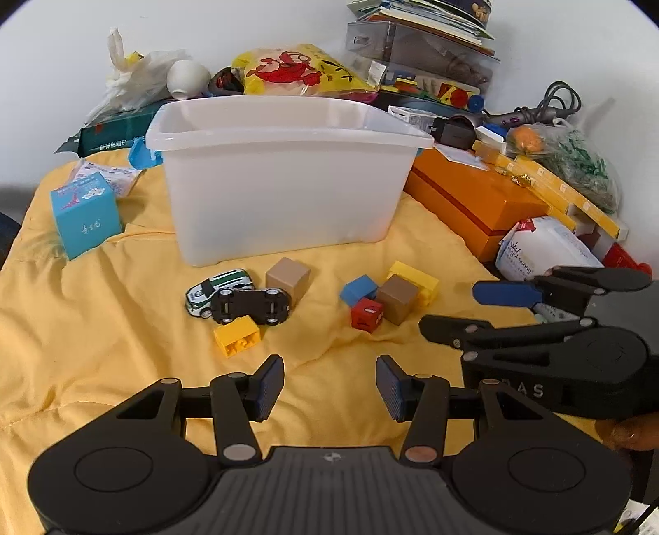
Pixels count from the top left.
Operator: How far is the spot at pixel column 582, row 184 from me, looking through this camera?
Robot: 0.330 meters.
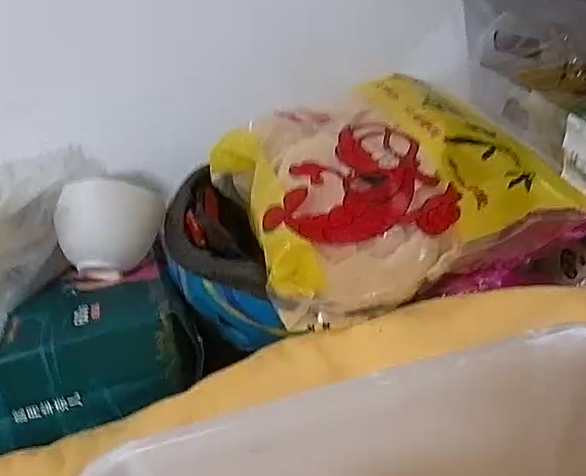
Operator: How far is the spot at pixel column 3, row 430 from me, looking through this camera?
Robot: 0.455 meters.
